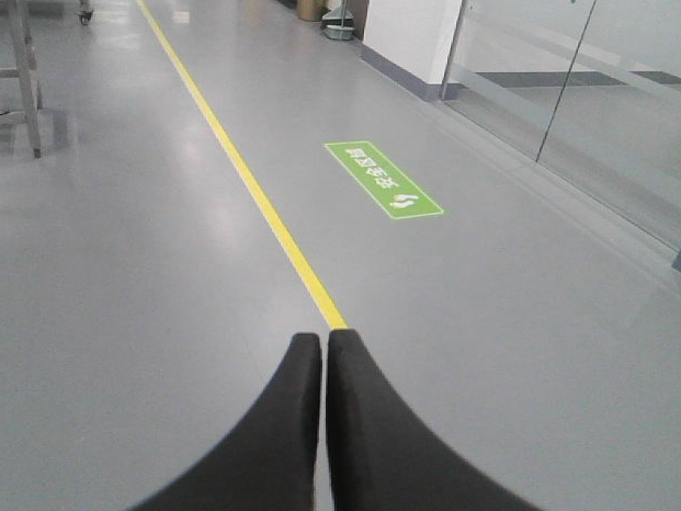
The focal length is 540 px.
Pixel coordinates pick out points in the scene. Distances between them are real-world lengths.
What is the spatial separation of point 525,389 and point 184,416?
0.89 metres

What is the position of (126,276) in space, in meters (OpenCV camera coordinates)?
(-0.655, 0.065, 1.652)

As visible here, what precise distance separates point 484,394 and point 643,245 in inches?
50.65

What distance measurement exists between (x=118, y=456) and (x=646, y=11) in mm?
2523

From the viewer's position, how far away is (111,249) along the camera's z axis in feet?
5.75

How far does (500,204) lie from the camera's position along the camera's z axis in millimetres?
2423

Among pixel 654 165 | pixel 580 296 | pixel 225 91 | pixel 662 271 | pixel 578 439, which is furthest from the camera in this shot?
pixel 225 91

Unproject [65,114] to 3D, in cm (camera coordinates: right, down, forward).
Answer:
(-133.0, -68.2, 257.5)

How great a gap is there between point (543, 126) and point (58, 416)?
2.56 m

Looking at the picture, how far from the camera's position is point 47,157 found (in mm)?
2207

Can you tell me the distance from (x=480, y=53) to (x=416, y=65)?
1.630ft

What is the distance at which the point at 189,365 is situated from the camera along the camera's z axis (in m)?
1.40

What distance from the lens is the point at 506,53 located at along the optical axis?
3.00 metres

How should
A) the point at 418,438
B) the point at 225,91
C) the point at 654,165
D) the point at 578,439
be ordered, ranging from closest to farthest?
the point at 418,438
the point at 578,439
the point at 654,165
the point at 225,91

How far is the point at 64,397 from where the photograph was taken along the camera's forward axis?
1271 millimetres

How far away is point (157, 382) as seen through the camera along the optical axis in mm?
1345

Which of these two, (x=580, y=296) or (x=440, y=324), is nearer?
(x=440, y=324)

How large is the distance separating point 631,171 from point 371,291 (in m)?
1.47

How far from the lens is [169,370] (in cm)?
138.0

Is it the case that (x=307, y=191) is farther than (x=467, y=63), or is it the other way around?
(x=467, y=63)

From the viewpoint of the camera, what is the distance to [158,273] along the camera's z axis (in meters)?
1.69

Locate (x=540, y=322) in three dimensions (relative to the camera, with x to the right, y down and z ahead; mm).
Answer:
(632, 213, 1760)
